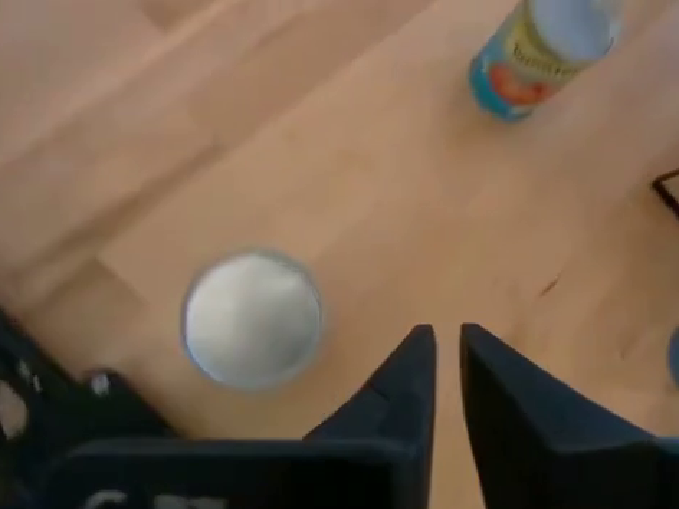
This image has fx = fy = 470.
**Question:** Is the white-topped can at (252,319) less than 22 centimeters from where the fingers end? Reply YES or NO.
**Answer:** YES.

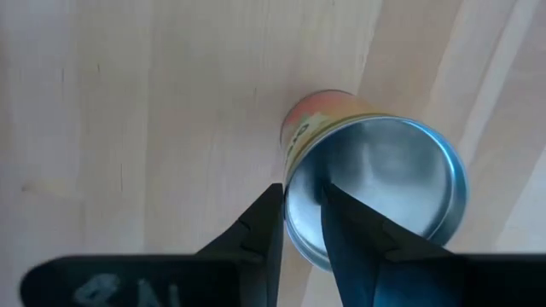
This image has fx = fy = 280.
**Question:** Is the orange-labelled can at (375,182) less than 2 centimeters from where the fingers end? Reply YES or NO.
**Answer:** NO.

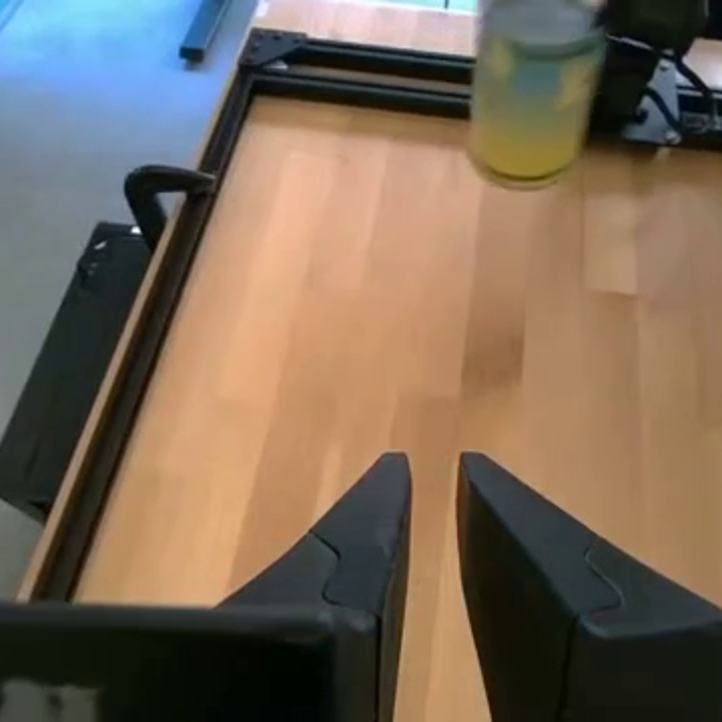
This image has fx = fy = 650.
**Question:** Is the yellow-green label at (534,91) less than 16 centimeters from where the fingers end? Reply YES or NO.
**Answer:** NO.

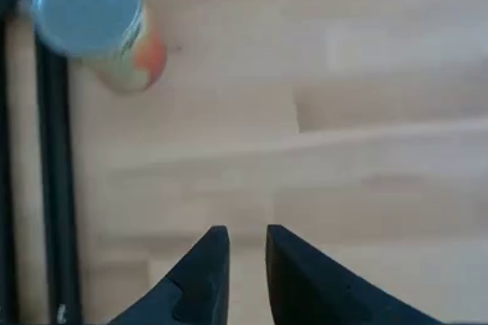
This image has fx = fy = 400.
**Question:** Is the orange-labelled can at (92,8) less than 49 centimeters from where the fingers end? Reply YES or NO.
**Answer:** YES.

